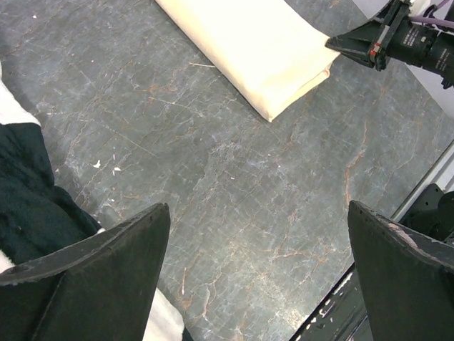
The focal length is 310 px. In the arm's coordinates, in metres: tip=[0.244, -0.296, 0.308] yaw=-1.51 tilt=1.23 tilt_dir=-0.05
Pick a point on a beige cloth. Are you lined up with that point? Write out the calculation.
Beige cloth: pixel (259, 43)
Going straight down, the gripper lands at: (192, 251)
Offset right in the image ~ 0.080 m
Offset up in the image ~ 0.319 m
Image right, in the arm's axes = (cos(yaw), sin(yaw)) = (cos(-1.51), sin(-1.51)) = (0.061, -0.998)
Image up, in the arm's axes = (-sin(yaw), cos(yaw)) = (0.998, 0.061)
Move = offset right * image right + offset up * image up = 0.080 * (0.061, -0.998) + 0.319 * (0.998, 0.061) = (0.323, -0.060) m
Goal = tip + move = (0.244, -0.296) + (0.323, -0.060) = (0.567, -0.356) m
Length of the move = sqrt(0.323**2 + (-0.060)**2) = 0.329 m
Lined up (within 0.02 m)? 0.329 >= 0.02, so no
